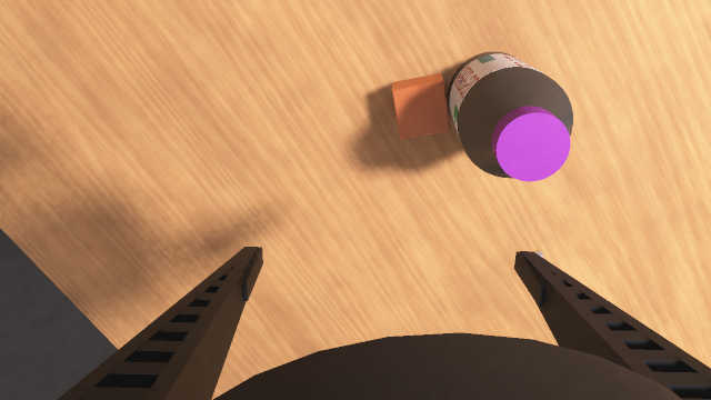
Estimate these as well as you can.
The spot at pixel (17, 95) lies at roughly 0.350 meters from the camera.
For the bottle at (510, 117) versus the cube at (420, 106), closer to the camera is the bottle.
The camera sees the spot at pixel (82, 148) at a depth of 0.361 meters.
Of the spot at pixel (123, 341) and the spot at pixel (308, 151), the one with the larger depth is the spot at pixel (123, 341).
